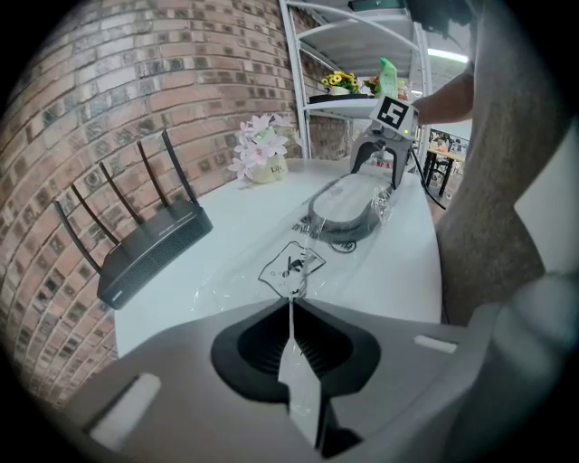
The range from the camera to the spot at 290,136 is 13.3 in.
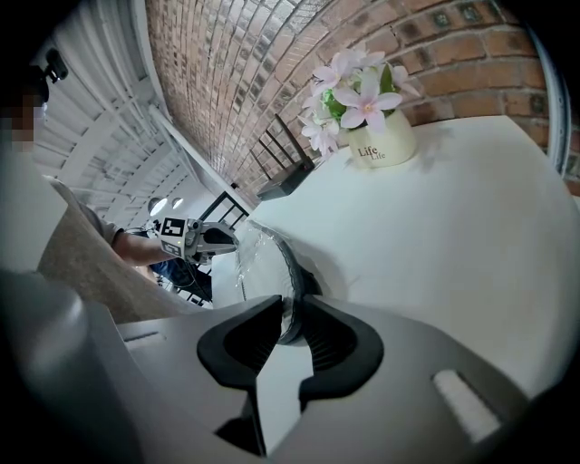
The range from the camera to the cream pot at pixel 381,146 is 7.0 in.
